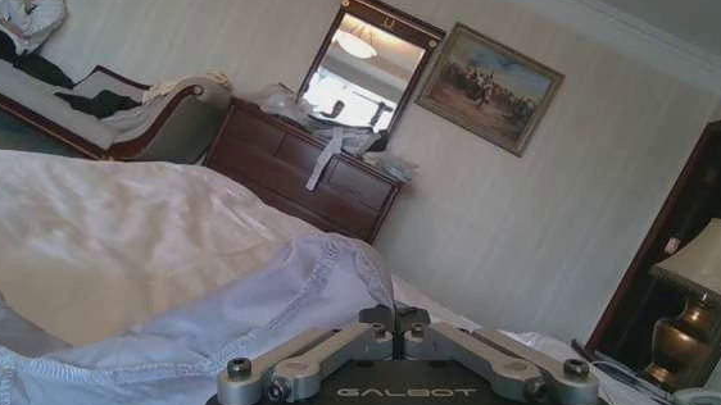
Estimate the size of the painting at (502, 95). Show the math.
Actual size ~ 80.3 cm
Opposite edges: (436, 61), (542, 116)
Size in the image = sqrt((542 - 436)**2 + (116 - 61)**2) = 119 px
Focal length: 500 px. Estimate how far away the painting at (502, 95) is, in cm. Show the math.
Depth = focal length * actual size / size in the image = 500 * 80.3 / 119 = 337.4 cm
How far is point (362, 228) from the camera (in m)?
3.011
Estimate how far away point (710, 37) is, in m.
3.067
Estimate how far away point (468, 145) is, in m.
3.428
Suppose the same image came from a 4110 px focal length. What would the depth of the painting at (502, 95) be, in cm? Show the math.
Depth = focal length * actual size / size in the image = 4110 * 80.3 / 119 = 2773.4 cm
